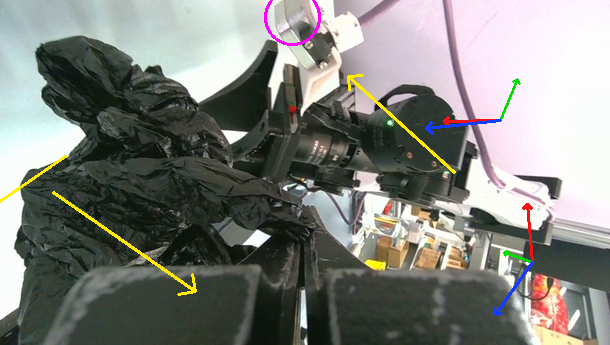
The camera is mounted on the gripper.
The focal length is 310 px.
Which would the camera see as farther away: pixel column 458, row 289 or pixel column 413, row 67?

I'd go with pixel column 413, row 67.

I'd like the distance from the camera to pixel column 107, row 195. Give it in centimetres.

I'd estimate 11.4cm.

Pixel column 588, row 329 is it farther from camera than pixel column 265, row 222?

Yep

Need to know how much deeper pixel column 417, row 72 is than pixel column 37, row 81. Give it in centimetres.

Roughly 44.3cm farther from the camera.

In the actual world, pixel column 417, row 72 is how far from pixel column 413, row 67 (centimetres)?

That's roughly 1.5cm.

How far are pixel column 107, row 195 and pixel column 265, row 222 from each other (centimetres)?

About 6.1cm, straight-line.

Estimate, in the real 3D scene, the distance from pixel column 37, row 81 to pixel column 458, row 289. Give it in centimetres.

roughly 34.8cm

